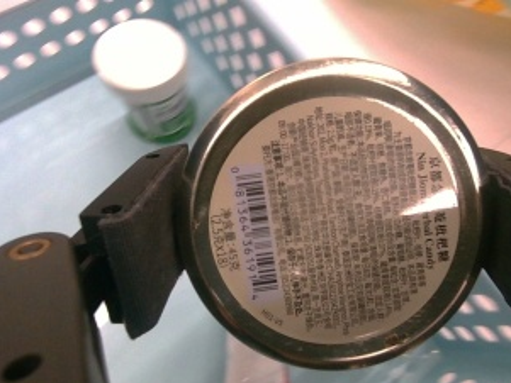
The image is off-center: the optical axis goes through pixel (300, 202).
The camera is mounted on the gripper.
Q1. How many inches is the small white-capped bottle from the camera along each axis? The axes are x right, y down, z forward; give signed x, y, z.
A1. -2.9, -2.9, 6.8

